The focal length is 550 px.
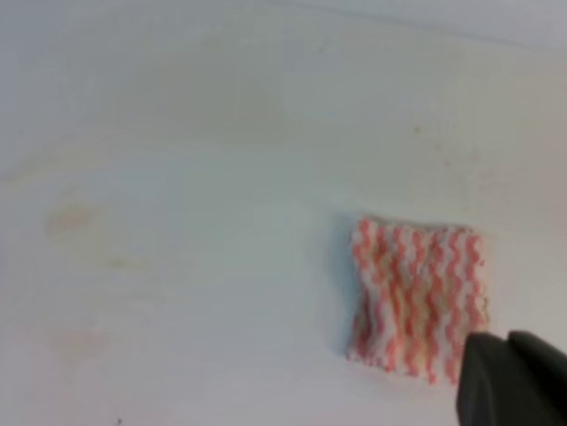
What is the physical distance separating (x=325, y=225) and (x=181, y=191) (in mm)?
120

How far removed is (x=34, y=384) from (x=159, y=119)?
0.762 feet

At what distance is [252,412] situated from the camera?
1.210ft

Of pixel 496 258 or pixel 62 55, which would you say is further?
pixel 62 55

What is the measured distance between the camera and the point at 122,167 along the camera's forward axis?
1.514 feet

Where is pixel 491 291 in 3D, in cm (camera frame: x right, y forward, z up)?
(14.8, 39.9, -5.6)

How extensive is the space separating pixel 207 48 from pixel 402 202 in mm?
230

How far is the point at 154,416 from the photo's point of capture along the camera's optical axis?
37.0 cm

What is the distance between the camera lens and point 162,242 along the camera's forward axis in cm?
42.8

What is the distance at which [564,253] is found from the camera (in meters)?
0.410

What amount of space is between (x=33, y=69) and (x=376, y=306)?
37.7cm

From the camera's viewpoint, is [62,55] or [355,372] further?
[62,55]

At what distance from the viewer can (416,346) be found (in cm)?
37.2

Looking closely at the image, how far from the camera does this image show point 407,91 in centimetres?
48.2

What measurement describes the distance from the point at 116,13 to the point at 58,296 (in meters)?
0.284

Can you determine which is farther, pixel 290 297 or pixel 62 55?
pixel 62 55

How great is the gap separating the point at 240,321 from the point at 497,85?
29.4 cm

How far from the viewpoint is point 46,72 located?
1.677 ft

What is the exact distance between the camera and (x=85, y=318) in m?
0.403

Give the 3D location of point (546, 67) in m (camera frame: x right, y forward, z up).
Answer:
(0.224, 0.486, 0.124)

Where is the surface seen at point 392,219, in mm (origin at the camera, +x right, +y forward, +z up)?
(84, 428, -5)
